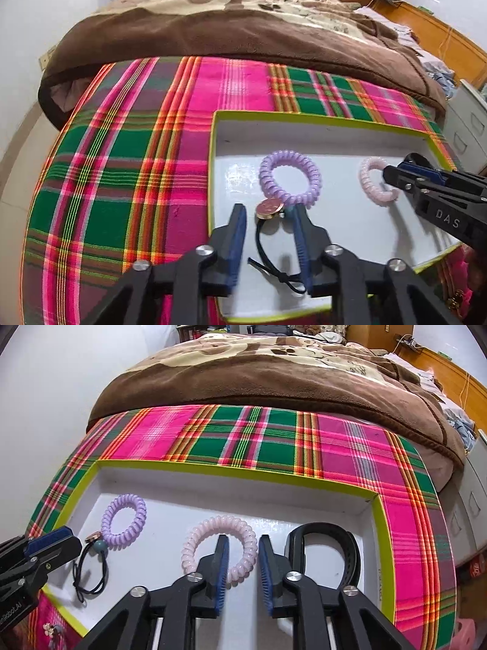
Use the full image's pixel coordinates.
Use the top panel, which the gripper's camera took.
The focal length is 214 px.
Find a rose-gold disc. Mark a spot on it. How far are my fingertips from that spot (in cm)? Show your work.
Where the fingertips would meet: pixel (270, 209), depth: about 13.1 cm
Rose-gold disc: pixel (269, 208), depth: about 14.7 cm
Forward = object depth - fingertip depth = 14.7 - 13.1 = 1.6 cm
Right of the fingertips: about -0.1 cm
Down from the fingertips: about 0.3 cm
Total distance = sqrt(forward^2 + right^2 + down^2) = sqrt(1.6^2 + (-0.1)^2 + 0.3^2) = 1.6 cm
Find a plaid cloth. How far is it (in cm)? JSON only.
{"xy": [135, 171], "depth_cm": 15.0}
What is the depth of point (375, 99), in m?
0.322
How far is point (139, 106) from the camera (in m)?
0.197
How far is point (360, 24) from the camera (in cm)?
102.4
